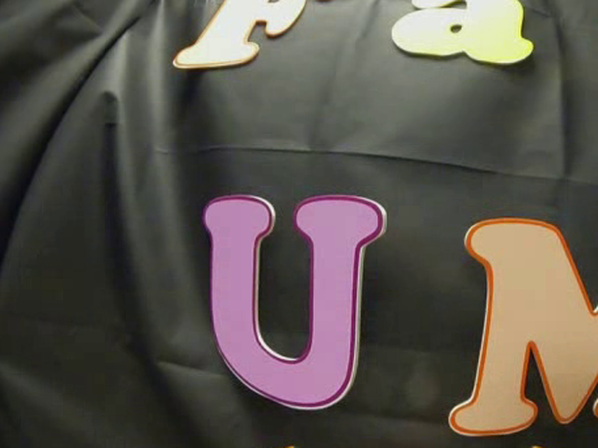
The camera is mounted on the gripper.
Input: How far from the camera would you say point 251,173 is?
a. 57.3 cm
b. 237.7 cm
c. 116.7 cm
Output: a.
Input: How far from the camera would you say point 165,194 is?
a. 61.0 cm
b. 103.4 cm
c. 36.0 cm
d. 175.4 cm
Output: a.
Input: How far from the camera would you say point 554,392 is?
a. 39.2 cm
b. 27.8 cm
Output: a.
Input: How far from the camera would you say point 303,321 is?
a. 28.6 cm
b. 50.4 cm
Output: b.
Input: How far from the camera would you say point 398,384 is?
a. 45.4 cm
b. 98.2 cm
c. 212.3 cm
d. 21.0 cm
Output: a.
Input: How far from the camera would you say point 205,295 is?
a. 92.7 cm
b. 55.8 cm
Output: b.
